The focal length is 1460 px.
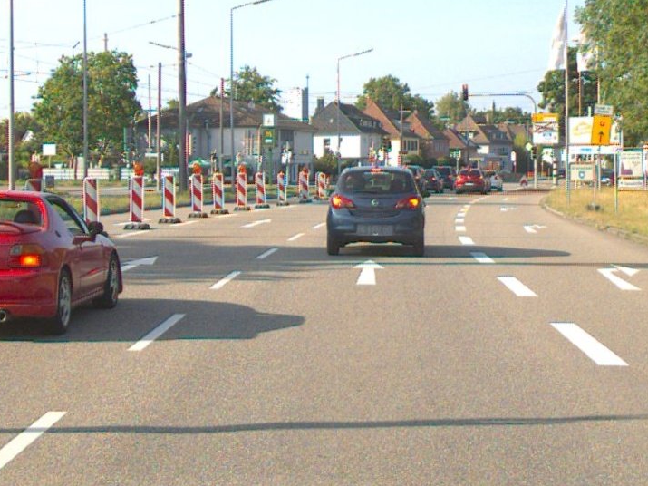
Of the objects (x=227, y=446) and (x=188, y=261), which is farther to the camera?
(x=188, y=261)

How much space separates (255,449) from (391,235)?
1624cm

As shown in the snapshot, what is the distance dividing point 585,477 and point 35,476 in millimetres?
2730

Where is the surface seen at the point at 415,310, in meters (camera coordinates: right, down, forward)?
(0.97, 0.67, 15.48)

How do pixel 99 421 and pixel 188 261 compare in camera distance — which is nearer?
pixel 99 421

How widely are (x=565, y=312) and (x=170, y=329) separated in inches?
168

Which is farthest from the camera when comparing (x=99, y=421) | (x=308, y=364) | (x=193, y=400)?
(x=308, y=364)

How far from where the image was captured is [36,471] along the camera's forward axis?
24.1 ft

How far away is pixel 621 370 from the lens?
11.1 meters

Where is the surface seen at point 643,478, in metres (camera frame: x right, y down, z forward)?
(1.58, 1.11, 7.27)

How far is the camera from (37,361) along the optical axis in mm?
11329

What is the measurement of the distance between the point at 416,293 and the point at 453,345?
5.03 meters

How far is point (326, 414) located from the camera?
9.09 metres

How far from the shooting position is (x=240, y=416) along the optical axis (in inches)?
355

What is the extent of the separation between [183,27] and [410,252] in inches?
1547

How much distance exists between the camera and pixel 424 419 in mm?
8917

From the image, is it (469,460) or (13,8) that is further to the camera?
(13,8)

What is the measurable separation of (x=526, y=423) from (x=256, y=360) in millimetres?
3364

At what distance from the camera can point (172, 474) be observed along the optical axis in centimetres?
731

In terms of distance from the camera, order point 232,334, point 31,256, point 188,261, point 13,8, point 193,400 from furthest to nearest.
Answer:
point 13,8 → point 188,261 → point 232,334 → point 31,256 → point 193,400

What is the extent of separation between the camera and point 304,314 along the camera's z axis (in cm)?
1517

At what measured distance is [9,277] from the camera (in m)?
11.9

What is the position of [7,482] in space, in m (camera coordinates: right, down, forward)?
(-1.51, 1.09, 7.11)
